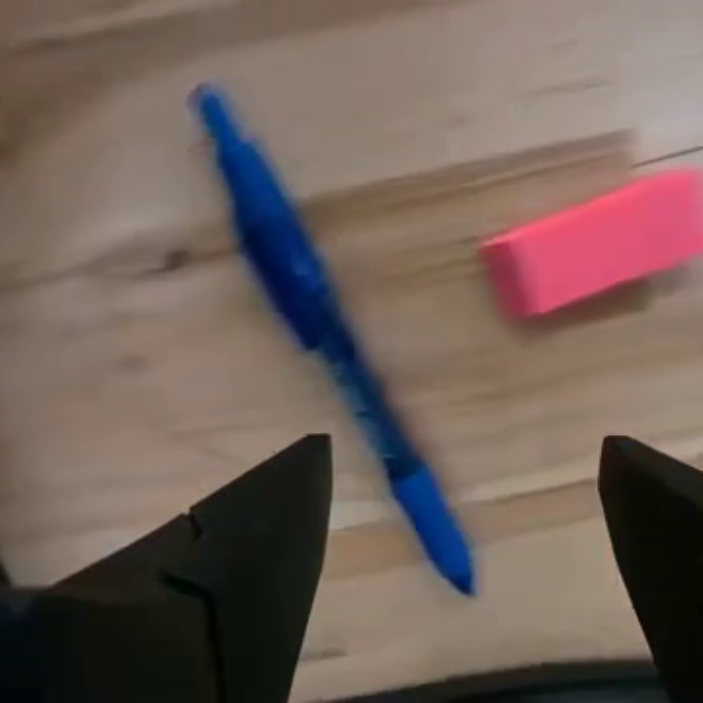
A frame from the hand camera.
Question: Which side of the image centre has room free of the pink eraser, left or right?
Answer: left

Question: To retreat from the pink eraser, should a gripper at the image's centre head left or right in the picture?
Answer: left

